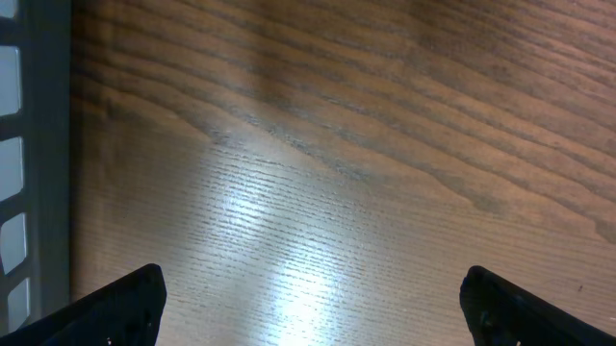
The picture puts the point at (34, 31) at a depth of 13.0 cm.
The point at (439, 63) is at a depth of 16.6 cm.
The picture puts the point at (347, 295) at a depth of 21.0 cm.
